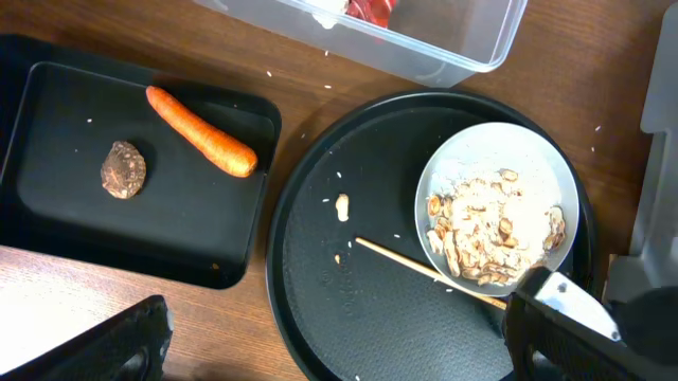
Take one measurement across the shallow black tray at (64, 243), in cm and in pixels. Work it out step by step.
Physical size: about 19.7 cm
Opposite edges: (96, 263), (144, 69)
Size in pixels = sqrt((144 - 96)^2 + (263 - 69)^2) = 200 px
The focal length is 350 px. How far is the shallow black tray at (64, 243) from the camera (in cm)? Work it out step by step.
Depth = focal length * physical size / size in pixels = 350 * 19.7 / 200 = 34.5 cm
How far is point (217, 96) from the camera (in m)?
0.354
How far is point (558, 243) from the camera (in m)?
0.384
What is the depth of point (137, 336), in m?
0.081
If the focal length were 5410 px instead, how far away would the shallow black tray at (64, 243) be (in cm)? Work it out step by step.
Depth = focal length * physical size / size in pixels = 5410 * 19.7 / 200 = 532.9 cm
